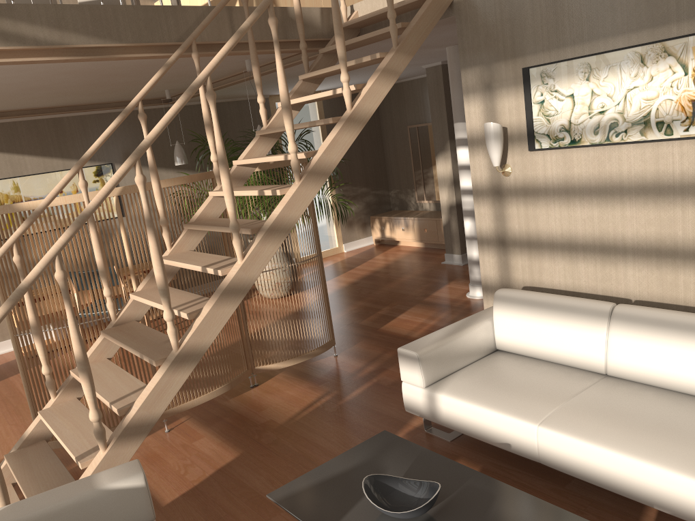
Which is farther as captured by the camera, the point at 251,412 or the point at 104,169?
the point at 104,169

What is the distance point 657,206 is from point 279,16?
9.15 ft

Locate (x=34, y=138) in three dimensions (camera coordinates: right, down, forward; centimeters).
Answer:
(-336, -131, 649)

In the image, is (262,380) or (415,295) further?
(415,295)

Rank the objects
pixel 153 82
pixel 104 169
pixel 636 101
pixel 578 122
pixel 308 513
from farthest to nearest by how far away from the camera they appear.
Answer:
pixel 104 169 → pixel 153 82 → pixel 578 122 → pixel 636 101 → pixel 308 513

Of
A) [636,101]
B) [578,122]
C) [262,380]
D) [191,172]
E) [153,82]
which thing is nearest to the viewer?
[636,101]

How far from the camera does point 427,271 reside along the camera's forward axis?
7.31 metres

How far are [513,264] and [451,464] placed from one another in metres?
1.71

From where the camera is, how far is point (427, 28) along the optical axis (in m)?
3.72

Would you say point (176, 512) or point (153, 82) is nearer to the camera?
point (176, 512)

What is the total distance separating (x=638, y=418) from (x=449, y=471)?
0.85 meters

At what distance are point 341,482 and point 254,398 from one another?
1855mm

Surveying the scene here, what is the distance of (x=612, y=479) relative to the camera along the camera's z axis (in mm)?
2460

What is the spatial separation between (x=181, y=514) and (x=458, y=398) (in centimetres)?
154

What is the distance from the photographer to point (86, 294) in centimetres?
370

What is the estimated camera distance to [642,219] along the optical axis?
3.25 metres

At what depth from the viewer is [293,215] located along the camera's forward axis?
3222 mm

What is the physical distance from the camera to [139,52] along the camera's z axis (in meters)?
3.76

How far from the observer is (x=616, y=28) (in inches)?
122

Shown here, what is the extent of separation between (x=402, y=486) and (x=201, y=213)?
222cm

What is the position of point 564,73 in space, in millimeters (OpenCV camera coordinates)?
(1211, -1041, 3375)

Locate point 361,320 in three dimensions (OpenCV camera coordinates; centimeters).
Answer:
(14, 58, 579)

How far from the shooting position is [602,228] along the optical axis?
11.3 feet
